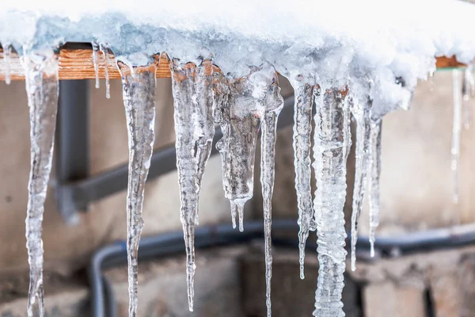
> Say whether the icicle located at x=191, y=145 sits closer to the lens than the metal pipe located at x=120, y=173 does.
yes
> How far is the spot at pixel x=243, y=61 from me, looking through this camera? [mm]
1092 millimeters
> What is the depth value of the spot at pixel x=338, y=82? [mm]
1167 millimeters
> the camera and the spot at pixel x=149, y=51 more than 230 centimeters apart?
no
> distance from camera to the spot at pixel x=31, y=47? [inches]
39.5 inches
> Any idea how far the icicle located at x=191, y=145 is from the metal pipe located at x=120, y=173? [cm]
86.6 centimeters
